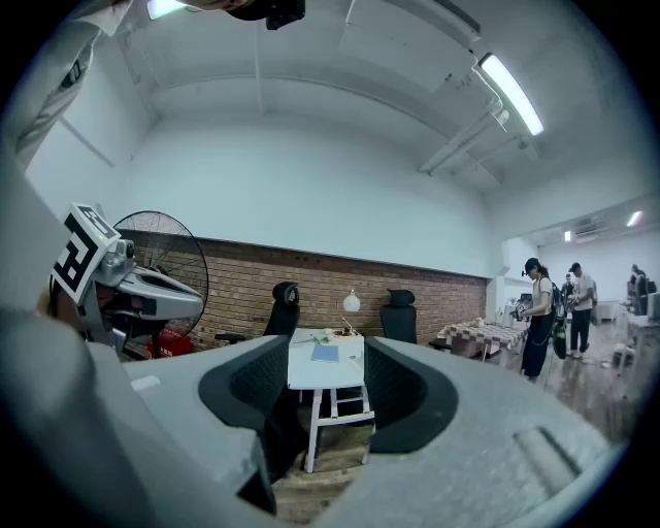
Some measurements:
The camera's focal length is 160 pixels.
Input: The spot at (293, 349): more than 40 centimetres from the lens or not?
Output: yes
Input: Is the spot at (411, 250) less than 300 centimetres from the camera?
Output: yes
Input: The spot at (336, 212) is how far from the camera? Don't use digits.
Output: one hundred thirty-nine centimetres
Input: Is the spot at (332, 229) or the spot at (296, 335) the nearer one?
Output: the spot at (296, 335)
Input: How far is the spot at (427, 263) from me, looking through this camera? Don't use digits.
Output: one hundred fifty-five centimetres
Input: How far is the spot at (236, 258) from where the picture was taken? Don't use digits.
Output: one hundred twenty-nine centimetres
